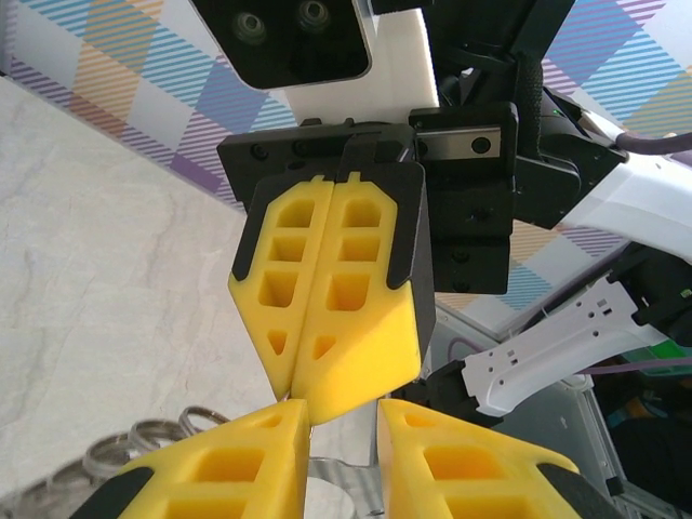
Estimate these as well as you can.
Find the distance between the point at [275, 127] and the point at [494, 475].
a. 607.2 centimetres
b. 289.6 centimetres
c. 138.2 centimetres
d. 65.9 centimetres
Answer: d. 65.9 centimetres
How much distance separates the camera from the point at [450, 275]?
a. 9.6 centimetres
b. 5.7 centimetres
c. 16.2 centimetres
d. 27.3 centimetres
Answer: c. 16.2 centimetres
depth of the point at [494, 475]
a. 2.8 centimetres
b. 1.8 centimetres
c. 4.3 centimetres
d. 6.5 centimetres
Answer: d. 6.5 centimetres
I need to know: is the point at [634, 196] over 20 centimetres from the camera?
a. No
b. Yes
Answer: b. Yes
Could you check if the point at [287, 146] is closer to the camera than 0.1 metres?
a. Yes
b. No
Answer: b. No
